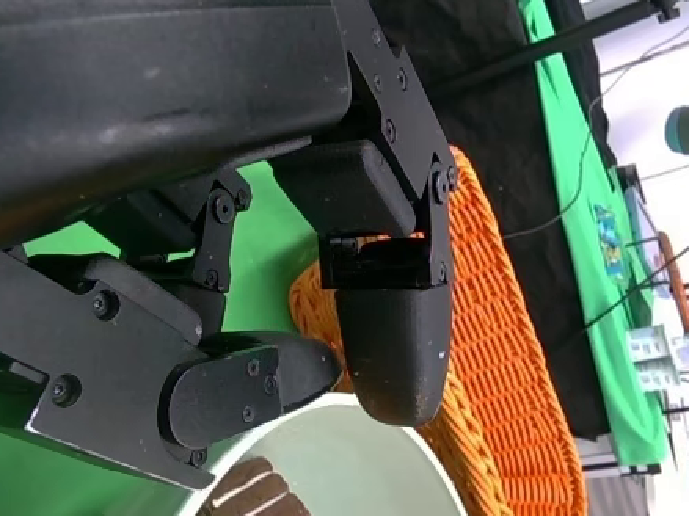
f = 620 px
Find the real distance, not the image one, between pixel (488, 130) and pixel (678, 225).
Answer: 1549 mm
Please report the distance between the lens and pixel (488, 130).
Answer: 874 mm
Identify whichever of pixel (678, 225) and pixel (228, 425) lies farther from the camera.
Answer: Pixel (678, 225)
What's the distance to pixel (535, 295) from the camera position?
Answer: 936 mm
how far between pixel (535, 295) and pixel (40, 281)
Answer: 925 mm
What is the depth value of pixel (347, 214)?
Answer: 123 mm
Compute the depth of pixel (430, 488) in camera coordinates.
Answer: 249 mm
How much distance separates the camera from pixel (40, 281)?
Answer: 75 mm
